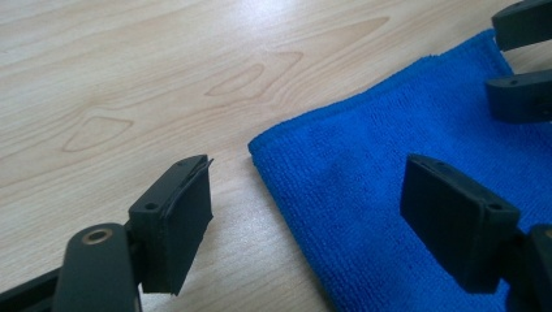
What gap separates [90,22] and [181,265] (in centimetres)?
15.7

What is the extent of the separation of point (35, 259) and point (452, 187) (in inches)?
5.67

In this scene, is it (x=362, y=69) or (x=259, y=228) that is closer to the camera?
(x=259, y=228)

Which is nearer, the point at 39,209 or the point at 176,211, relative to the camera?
the point at 176,211

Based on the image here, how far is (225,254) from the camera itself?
11.4 centimetres

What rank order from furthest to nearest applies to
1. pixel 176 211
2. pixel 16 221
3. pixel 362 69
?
pixel 362 69 → pixel 16 221 → pixel 176 211

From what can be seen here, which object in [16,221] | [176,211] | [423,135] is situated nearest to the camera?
[176,211]

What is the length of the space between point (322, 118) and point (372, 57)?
0.074m

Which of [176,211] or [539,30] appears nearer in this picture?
[176,211]

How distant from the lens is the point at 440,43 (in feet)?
0.600

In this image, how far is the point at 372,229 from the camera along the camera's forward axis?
0.333 ft

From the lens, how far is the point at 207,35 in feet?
0.537

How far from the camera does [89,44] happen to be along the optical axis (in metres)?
0.151

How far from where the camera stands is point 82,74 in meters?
0.143

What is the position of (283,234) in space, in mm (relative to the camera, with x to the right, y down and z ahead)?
(3, 33, 120)

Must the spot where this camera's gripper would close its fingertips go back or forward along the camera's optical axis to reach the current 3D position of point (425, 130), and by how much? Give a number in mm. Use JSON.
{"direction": "forward", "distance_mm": 25}

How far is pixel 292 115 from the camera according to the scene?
0.146 meters

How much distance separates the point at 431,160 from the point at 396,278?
0.043 m

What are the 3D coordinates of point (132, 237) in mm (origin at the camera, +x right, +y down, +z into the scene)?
(-33, 19, 65)

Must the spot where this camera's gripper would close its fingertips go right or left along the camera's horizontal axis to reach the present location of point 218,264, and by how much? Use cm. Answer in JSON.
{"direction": "left", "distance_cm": 3.3}

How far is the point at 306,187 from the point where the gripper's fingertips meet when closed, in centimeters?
0.9

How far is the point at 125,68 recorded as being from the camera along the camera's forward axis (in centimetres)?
14.8

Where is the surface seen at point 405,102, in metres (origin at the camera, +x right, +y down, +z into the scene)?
(0.067, -0.028, 0.146)

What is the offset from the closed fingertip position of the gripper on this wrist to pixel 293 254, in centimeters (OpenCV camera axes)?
(-0.2, 3.3, 0.4)

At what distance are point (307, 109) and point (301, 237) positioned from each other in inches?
2.65

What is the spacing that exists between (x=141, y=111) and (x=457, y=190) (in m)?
0.134

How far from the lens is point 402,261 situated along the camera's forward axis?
99 mm
